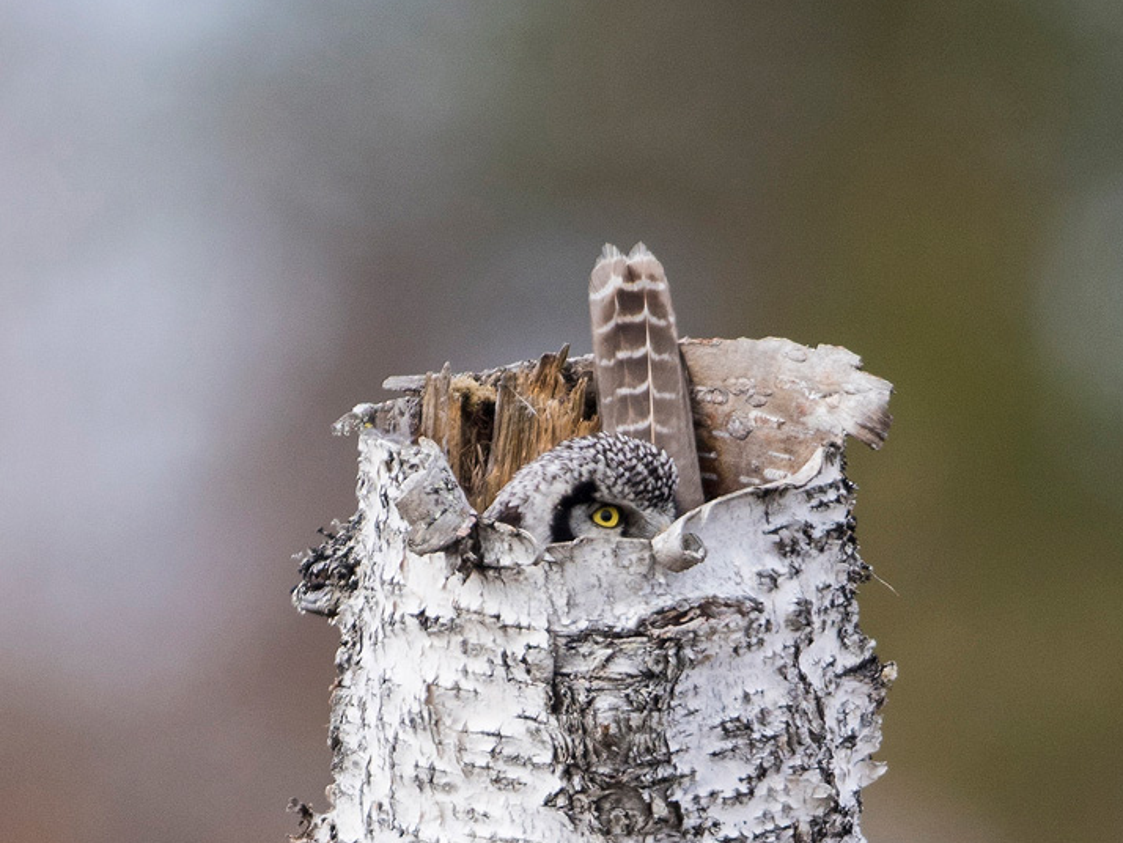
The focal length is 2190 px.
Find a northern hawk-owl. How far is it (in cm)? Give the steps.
Position in the image: (629, 420)
Edges: (587, 533), (659, 265)
Apparent size = sqrt((659 - 587)**2 + (533 - 265)**2) = 278 px
Real size ~ 12.0 cm
Depth = focal length * real size / apparent size = 2190 * 12.0 / 278 = 94.5 cm
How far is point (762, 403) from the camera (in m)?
0.958
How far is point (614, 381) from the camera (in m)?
0.964
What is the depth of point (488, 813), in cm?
81.4
